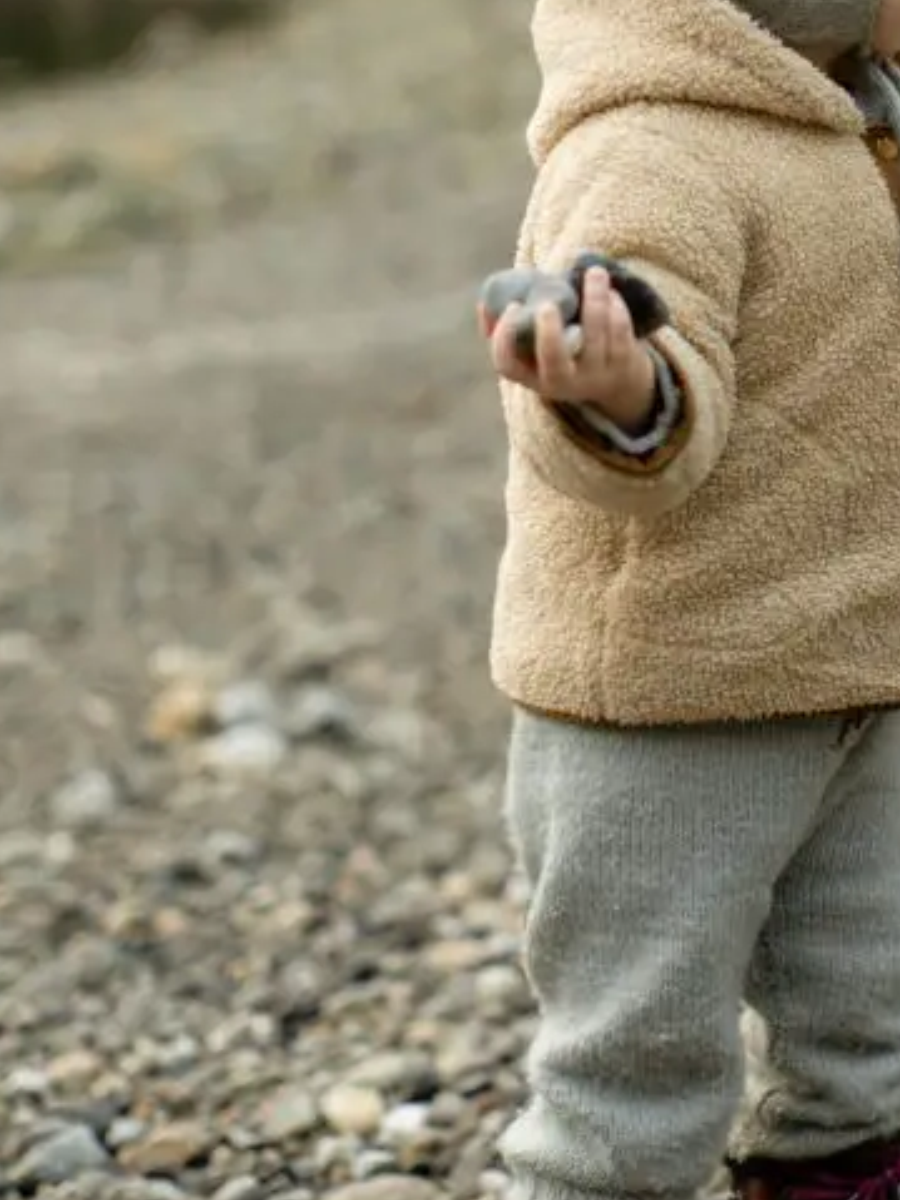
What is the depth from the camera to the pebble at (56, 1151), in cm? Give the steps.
Edge pixels: (14, 1172), (104, 1146)
Physical span across the line of sight ≈ 11.0 cm
Span in pixels = √((104 − 14)² + (1172 − 1146)²) = 94 px
Focal length ≈ 3310 px
Depth = focal length × physical span / span in pixels = 3310 × 11.0 / 94 = 387.3 cm
